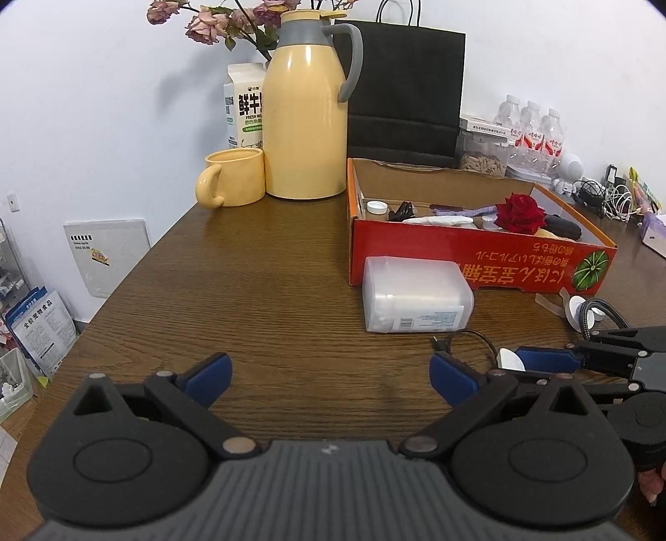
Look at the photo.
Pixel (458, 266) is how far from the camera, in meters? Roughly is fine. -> Approximately 0.26 m.
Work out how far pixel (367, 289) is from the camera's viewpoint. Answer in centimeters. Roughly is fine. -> Approximately 25 cm.
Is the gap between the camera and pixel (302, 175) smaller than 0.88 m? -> Yes.
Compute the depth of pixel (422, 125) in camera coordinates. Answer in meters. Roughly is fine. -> Approximately 0.53 m.
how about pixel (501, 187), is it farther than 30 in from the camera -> No.
